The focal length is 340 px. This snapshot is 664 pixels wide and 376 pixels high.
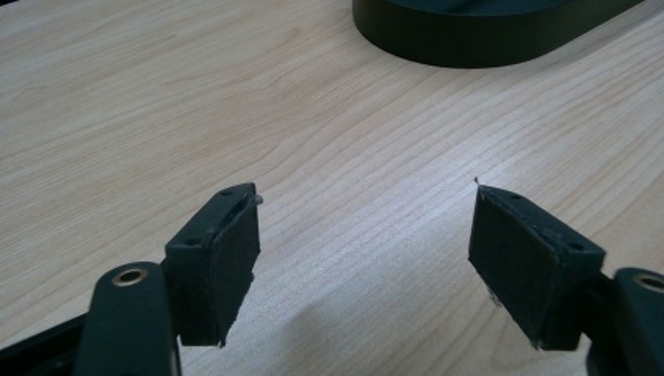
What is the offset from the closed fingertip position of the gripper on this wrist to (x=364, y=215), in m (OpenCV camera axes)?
(0.004, 0.004, 0.031)

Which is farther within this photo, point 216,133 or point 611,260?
point 216,133

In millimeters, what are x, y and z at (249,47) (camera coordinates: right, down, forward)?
(-56, -96, 231)

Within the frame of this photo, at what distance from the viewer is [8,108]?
215 mm

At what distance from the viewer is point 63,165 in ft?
0.589

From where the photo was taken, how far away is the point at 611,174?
14.4cm

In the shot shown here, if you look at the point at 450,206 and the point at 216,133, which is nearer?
the point at 450,206

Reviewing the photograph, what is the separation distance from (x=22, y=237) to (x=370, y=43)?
21.3 centimetres

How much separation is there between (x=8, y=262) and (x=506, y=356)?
0.660ft

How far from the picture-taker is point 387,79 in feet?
0.647

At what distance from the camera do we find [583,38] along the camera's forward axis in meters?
0.202

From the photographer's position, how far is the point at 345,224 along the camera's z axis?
0.143m

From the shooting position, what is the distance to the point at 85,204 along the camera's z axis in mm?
162

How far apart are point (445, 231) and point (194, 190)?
0.377ft

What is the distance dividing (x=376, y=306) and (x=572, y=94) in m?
0.152

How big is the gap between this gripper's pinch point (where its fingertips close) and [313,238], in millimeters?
35

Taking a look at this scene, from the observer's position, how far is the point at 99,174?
0.568ft

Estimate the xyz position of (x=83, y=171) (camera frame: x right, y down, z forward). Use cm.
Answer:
(-12.9, -0.9, 17.6)

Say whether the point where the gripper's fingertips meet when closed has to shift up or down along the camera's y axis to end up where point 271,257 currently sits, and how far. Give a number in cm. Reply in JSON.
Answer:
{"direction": "down", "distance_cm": 2.1}

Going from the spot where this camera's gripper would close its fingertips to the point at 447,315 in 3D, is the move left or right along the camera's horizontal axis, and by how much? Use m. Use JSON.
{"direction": "right", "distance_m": 0.030}

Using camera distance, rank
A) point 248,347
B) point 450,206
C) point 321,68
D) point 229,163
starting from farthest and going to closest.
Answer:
1. point 321,68
2. point 229,163
3. point 450,206
4. point 248,347

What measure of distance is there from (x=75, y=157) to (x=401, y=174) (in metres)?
0.173

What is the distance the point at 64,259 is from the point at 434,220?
158 millimetres

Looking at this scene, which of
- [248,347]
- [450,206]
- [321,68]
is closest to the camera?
[248,347]

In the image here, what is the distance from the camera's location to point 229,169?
6.59 inches

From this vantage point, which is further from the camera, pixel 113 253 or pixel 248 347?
pixel 113 253

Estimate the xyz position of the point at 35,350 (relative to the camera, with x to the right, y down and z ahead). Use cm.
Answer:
(-5.1, 2.8, 5.8)
